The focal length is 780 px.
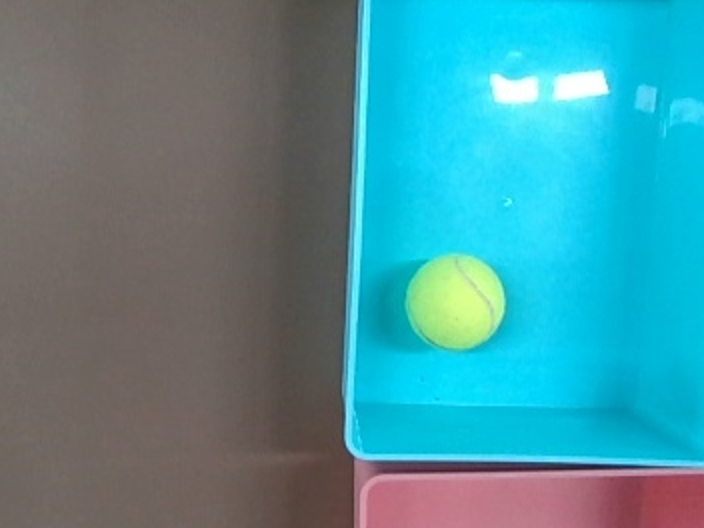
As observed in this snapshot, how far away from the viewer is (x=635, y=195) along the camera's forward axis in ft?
1.94

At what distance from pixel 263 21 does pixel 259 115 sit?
6.5cm

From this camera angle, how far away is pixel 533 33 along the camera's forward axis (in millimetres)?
575

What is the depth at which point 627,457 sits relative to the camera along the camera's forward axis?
505mm

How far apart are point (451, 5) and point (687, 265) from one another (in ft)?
0.79

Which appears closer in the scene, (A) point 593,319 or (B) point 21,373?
(B) point 21,373

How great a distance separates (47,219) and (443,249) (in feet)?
0.95

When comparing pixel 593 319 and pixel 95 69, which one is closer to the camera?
pixel 95 69

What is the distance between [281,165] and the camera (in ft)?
1.83

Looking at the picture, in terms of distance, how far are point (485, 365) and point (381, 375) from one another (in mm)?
78

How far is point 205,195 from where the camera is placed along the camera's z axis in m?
0.55

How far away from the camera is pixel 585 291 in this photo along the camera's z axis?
0.59m

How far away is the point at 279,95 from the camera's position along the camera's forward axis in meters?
0.56

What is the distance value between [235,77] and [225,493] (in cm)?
30.6

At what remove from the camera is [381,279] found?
57.4cm

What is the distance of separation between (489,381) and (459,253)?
98 mm

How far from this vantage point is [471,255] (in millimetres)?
581

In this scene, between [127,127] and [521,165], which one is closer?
[127,127]

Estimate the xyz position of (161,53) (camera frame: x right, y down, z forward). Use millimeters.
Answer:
(-135, -149, 542)

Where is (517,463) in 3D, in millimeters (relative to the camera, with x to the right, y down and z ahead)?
(105, 128, 507)

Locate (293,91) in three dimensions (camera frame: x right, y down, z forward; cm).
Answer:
(-4.3, -12.2, 55.6)
